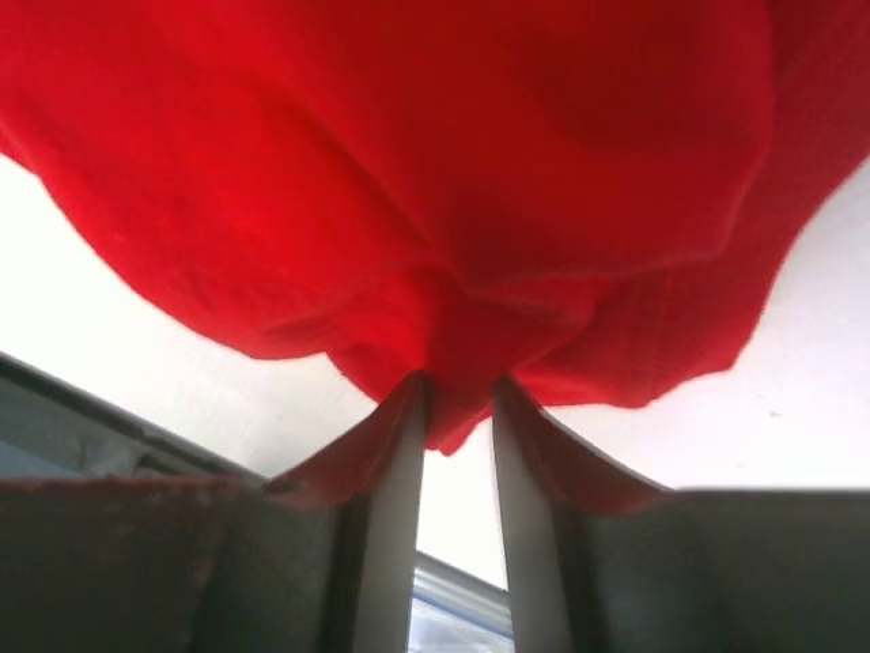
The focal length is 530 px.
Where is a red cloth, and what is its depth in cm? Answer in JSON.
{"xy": [560, 193], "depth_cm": 9.7}
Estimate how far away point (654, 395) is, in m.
0.153
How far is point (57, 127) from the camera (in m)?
0.115
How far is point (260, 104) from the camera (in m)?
0.114
